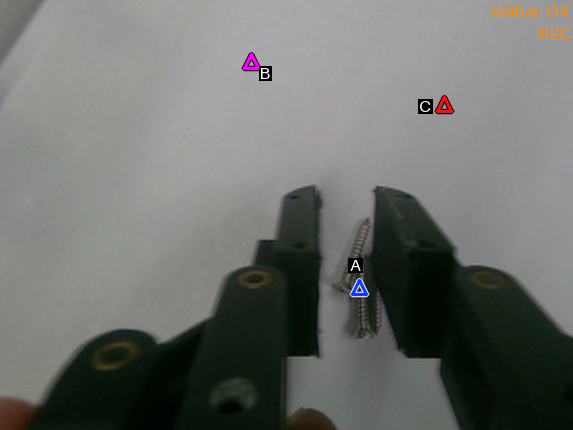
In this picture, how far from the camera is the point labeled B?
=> approximately 12.6 cm
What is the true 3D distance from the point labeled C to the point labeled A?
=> approximately 7.0 cm
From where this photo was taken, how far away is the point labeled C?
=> approximately 13.2 cm
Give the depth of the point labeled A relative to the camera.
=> approximately 12.1 cm
